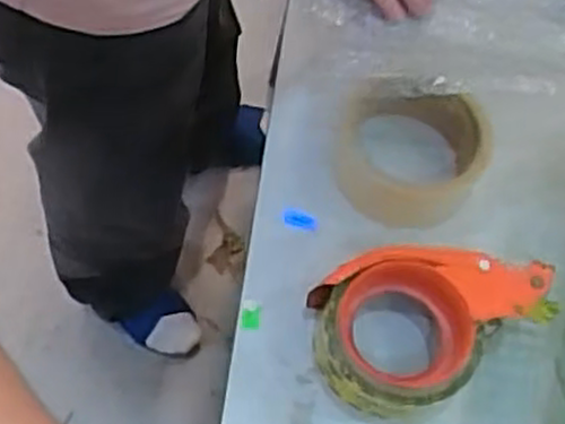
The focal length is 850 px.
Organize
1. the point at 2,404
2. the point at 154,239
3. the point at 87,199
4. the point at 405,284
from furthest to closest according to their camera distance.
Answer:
the point at 154,239, the point at 87,199, the point at 405,284, the point at 2,404

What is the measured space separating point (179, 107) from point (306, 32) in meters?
0.120

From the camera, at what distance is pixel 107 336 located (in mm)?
1264

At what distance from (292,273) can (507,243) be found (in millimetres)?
160

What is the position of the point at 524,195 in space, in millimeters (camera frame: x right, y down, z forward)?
(171, -12, 636)

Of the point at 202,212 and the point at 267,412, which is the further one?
the point at 202,212

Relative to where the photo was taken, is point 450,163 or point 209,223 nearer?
point 450,163

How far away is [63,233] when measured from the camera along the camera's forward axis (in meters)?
0.980

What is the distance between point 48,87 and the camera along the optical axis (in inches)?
25.16

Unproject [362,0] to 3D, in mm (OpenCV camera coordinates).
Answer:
(60, -163, 680)

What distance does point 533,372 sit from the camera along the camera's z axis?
0.583 meters

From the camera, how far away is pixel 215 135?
1306 mm

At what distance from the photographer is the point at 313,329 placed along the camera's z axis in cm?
56.8

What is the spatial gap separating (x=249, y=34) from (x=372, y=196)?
1.044 m

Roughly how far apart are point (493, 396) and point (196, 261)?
84.1cm

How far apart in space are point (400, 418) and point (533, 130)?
0.778 feet

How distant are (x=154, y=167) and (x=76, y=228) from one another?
0.664 ft

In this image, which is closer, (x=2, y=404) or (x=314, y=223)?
(x=2, y=404)

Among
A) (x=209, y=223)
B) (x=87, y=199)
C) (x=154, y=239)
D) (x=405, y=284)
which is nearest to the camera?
(x=405, y=284)

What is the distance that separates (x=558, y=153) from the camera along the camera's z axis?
64.1 cm

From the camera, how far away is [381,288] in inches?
21.26

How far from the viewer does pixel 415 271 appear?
0.532 m

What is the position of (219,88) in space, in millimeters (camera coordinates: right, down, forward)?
(-88, -171, 1192)
